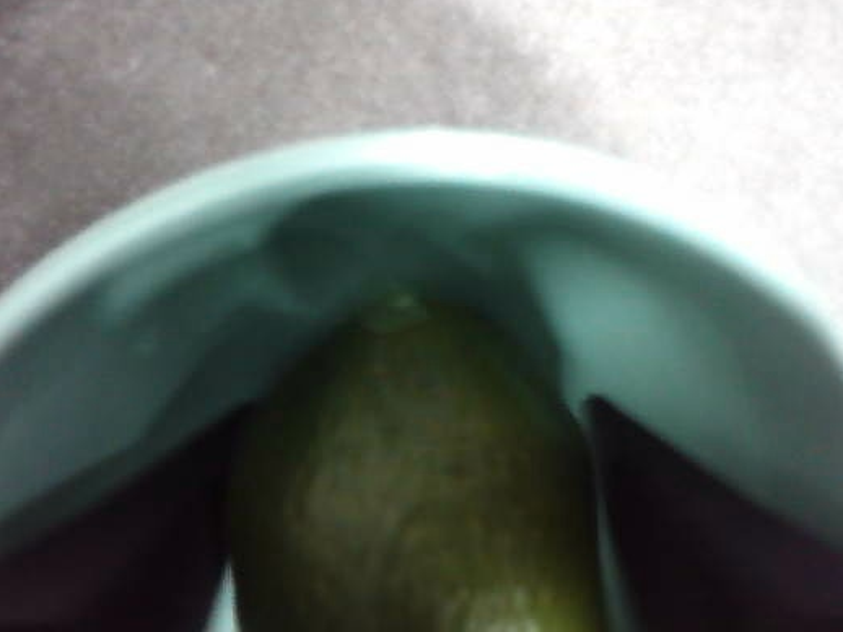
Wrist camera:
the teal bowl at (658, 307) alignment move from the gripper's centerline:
0.033m to the right, 0.023m up.
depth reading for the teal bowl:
0.110m.
